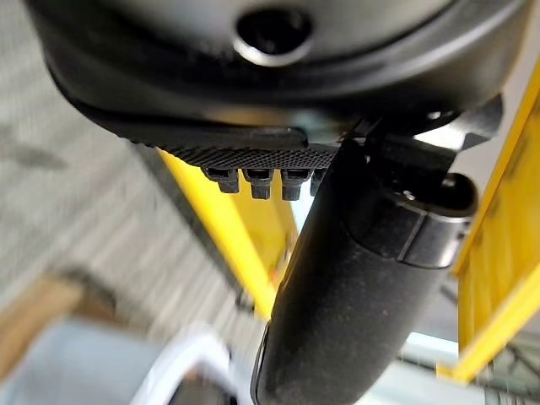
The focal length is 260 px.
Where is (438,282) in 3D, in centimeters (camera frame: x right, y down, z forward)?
(3.9, 1.7, 6.4)

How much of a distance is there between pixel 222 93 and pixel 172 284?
1.103m

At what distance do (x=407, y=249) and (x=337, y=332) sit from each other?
0.033 metres

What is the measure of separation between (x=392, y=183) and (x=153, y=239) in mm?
973

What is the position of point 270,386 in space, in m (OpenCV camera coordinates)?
(-0.004, 0.060, 0.089)

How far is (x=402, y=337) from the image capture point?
71mm

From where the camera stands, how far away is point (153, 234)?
2.956 feet

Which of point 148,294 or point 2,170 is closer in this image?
point 2,170

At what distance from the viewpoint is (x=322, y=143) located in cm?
6.6

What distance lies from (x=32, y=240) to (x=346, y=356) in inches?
30.84

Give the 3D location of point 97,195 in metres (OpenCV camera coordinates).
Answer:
(-0.513, -0.052, 0.708)

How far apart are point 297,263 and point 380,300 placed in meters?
0.025

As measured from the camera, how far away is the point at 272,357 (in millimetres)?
89

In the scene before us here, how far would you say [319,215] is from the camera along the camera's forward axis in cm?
7.0

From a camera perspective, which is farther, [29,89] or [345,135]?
[29,89]

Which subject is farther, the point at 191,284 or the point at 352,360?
the point at 191,284

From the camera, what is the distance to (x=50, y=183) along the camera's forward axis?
602 mm

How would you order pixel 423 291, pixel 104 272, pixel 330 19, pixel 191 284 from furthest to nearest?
pixel 191 284 → pixel 104 272 → pixel 423 291 → pixel 330 19

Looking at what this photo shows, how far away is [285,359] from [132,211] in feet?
2.849

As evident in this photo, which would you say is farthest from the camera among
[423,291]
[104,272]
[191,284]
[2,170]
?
[191,284]

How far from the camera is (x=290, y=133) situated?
6.3cm

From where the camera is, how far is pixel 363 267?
0.065 meters

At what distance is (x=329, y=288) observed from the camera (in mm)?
70
